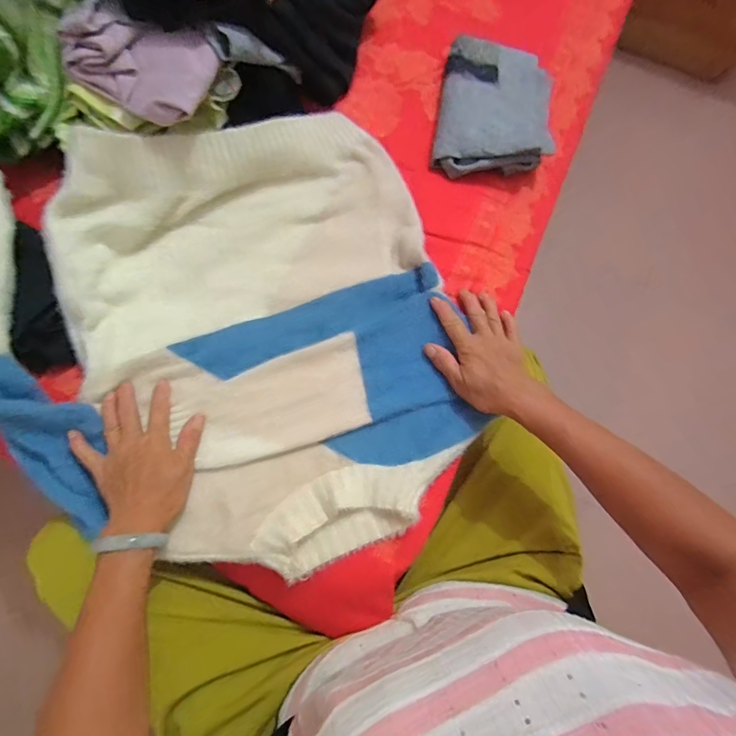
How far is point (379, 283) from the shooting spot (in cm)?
49.8

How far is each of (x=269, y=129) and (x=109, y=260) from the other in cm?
26.2

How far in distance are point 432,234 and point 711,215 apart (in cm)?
145.8

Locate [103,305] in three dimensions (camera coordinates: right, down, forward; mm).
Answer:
(-305, -72, 456)

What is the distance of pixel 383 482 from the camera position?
0.422 m

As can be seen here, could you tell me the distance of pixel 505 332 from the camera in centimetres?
48.4

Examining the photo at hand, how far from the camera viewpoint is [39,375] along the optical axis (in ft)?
1.559

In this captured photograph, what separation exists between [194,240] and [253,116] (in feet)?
0.699

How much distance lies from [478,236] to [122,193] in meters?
0.452

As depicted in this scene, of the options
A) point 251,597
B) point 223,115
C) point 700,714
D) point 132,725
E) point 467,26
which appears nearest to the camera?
point 700,714

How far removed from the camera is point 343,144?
56.2cm

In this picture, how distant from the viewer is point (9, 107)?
0.465m

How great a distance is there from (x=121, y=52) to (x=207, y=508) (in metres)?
0.513

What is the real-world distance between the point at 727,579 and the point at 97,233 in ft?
2.266

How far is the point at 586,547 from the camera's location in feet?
1.845

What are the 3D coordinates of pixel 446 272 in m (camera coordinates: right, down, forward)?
(0.106, -0.128, 0.532)

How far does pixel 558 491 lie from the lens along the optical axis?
0.498m

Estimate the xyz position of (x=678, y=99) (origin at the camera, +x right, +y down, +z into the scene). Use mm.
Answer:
(1012, -874, 1289)

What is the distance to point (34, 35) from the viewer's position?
17.68 inches

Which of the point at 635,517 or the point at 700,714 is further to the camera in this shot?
the point at 635,517

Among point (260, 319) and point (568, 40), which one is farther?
point (568, 40)

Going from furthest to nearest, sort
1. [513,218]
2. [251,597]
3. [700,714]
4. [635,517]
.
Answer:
[513,218] > [251,597] > [635,517] > [700,714]

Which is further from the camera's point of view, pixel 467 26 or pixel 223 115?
pixel 467 26
